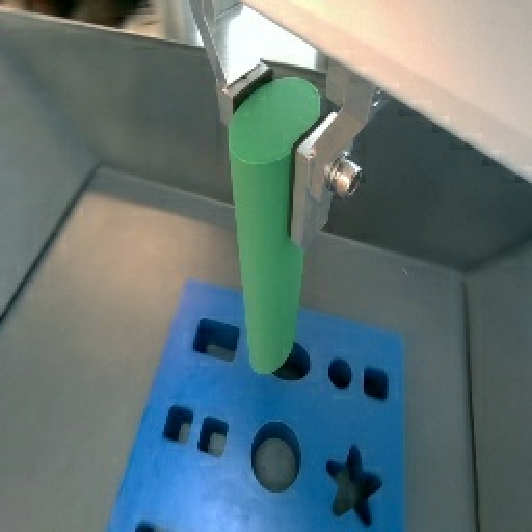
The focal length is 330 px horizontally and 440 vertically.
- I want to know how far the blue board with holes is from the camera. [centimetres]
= 28.0
